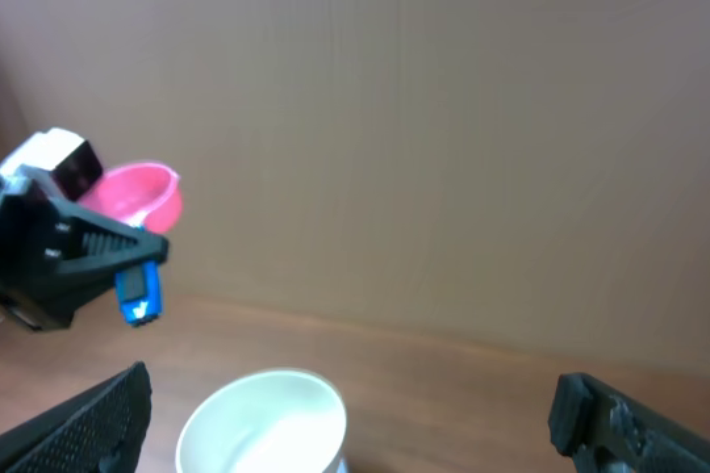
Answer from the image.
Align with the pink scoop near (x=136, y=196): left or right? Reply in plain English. From the hand's current position, the pink scoop near (x=136, y=196) is to the left.
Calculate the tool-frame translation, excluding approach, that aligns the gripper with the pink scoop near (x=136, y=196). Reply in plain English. The alignment correction needed for the pink scoop near (x=136, y=196) in gripper coordinates is 187mm to the left and 45mm down.
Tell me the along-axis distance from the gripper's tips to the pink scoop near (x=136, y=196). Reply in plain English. Only counting the approach direction, the pink scoop near (x=136, y=196) is forward of the fingertip plane by 262mm.
